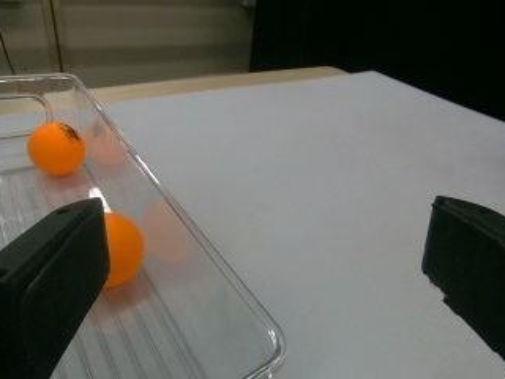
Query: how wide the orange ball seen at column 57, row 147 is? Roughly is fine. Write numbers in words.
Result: four centimetres
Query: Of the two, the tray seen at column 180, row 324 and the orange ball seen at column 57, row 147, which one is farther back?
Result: the orange ball
